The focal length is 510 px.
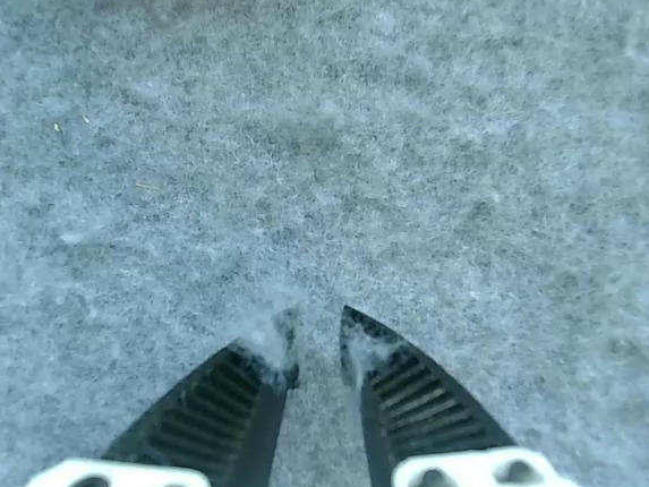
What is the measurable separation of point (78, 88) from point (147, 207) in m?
0.039

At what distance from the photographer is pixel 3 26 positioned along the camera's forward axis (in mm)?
144

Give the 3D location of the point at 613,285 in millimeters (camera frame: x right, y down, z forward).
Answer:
(73, 11, 131)

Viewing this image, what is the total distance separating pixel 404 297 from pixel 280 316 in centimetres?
3.3

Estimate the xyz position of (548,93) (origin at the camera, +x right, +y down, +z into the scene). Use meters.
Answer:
(0.059, -0.039, 0.136)

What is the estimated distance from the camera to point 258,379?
10.8 centimetres

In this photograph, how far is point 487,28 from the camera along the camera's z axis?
0.138 metres

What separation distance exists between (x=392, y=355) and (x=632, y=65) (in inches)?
3.92

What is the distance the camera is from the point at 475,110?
0.448 ft

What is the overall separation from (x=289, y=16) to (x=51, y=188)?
80 mm

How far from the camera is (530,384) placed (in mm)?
130

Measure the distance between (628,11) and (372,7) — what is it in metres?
0.067

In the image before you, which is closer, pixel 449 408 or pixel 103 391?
pixel 449 408

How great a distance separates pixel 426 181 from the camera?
0.444 ft

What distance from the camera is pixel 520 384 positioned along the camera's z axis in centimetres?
13.0

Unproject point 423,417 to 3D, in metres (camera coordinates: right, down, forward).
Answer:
(0.018, 0.032, 0.096)

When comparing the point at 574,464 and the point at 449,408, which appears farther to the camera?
the point at 574,464

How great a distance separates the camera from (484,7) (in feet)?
0.454

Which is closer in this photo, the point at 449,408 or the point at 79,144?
the point at 449,408

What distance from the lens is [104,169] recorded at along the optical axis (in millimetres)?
140

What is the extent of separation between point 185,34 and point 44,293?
0.264 ft
